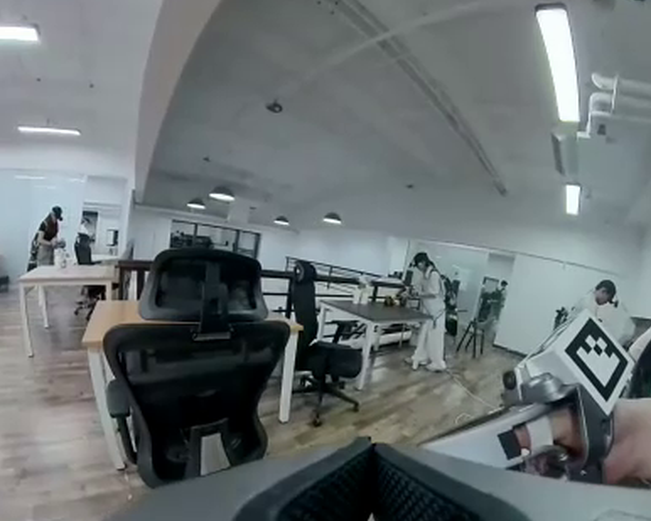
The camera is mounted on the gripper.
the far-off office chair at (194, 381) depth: 0.66 m
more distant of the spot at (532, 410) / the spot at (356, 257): the spot at (356, 257)
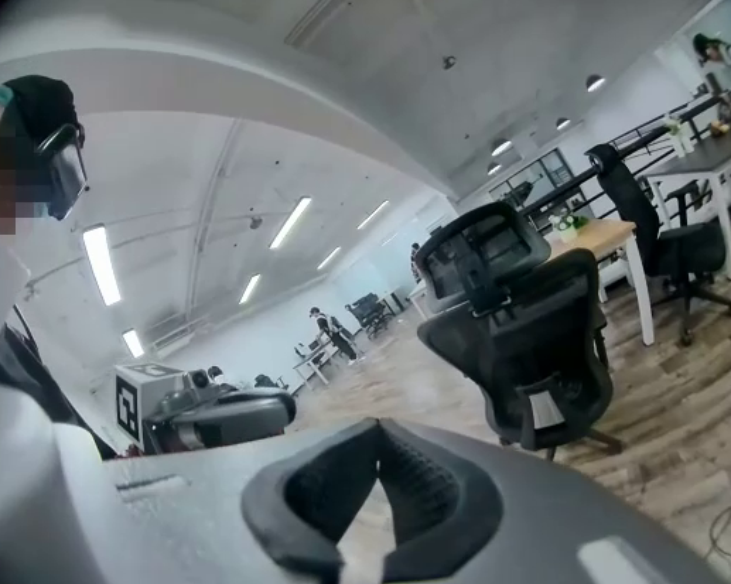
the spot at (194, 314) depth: 4.70 m
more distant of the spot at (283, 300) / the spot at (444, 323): the spot at (283, 300)
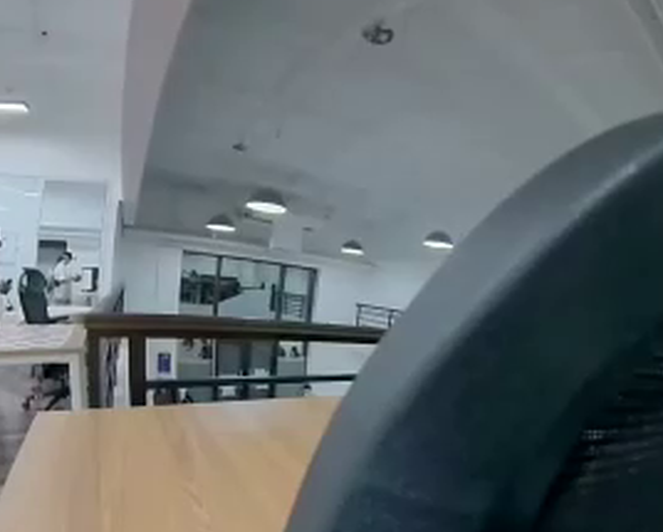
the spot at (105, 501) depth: 0.58 m
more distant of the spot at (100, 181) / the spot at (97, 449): the spot at (100, 181)
